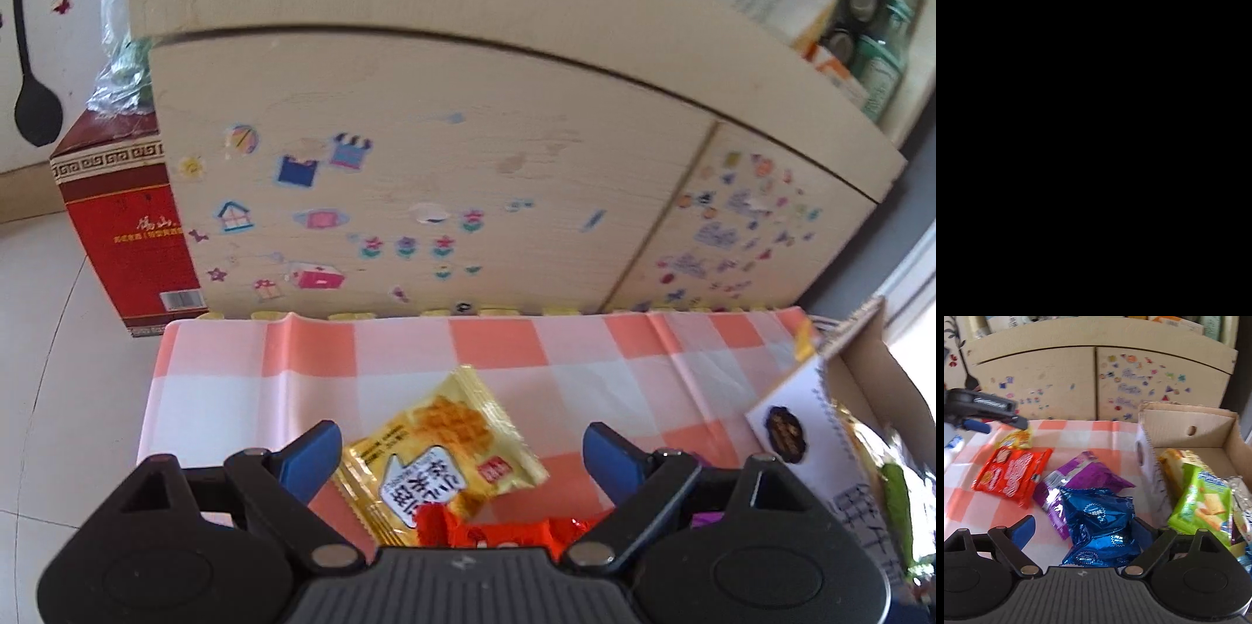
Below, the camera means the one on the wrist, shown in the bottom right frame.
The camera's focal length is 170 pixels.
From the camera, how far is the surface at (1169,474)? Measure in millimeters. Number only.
213
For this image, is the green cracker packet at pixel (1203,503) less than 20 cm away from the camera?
Yes
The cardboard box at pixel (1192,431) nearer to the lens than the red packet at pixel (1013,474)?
No
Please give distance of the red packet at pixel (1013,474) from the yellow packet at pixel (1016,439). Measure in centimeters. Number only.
9.8
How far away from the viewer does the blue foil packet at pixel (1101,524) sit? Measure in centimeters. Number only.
11.5
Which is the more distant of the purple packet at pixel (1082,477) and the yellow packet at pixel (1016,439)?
yellow packet
